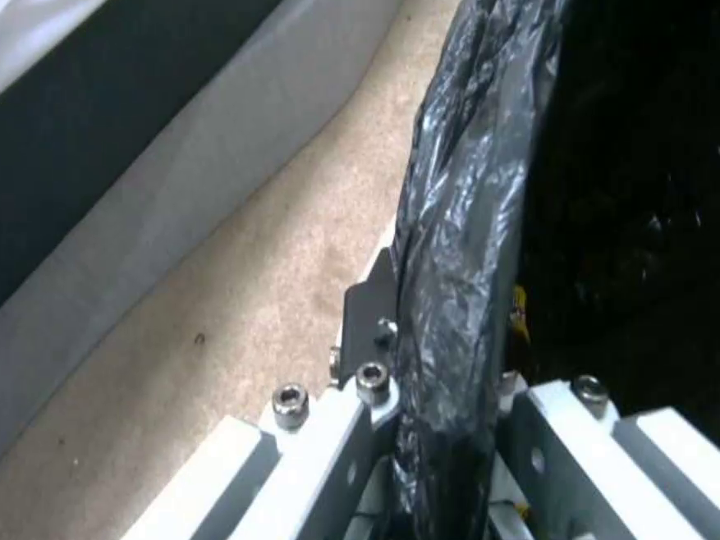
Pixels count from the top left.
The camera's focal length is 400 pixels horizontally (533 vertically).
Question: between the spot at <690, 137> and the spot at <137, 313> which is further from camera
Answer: the spot at <137, 313>

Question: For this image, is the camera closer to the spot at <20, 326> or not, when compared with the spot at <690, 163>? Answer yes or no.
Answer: no

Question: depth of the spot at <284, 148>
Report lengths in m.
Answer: around 0.687 meters

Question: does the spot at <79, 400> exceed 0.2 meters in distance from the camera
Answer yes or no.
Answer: yes

